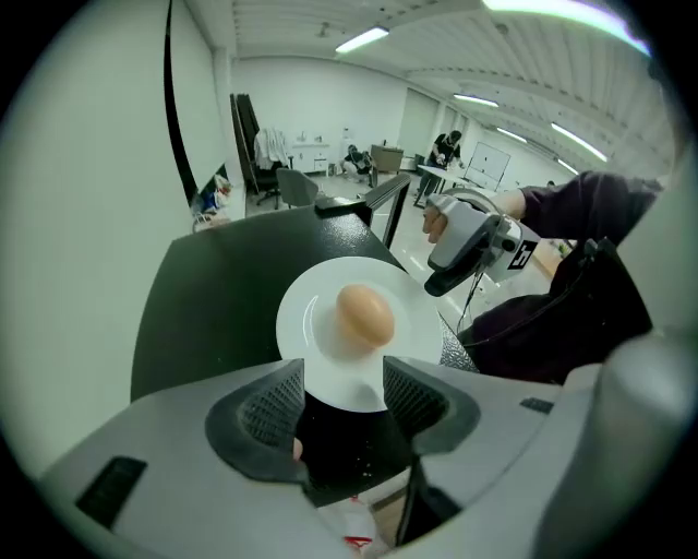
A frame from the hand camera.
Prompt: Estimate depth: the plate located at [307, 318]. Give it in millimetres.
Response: The camera is 152 millimetres from the plate located at [307, 318].

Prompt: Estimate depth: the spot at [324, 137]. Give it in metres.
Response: The camera is 3.095 metres from the spot at [324, 137].

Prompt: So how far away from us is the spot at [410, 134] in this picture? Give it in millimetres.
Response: It's about 3835 millimetres away.

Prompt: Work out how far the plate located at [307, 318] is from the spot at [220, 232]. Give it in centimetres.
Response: It's about 23.2 centimetres.

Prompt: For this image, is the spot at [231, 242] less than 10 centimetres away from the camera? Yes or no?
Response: No.

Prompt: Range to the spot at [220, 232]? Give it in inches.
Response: I'd say 9.4 inches.

